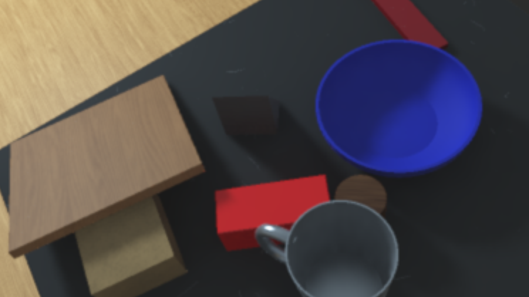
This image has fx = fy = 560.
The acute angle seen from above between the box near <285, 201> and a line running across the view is 5 degrees.
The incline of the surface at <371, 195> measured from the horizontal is 0 degrees.
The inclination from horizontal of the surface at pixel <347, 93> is 31 degrees.
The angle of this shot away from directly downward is 31 degrees.
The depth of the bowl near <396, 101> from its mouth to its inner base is 0.033 m.
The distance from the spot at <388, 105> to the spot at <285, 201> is 0.148 m.
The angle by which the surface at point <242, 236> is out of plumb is 2 degrees.
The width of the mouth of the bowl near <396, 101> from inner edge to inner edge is 0.133 m.
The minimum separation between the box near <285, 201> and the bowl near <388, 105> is 0.024 m.
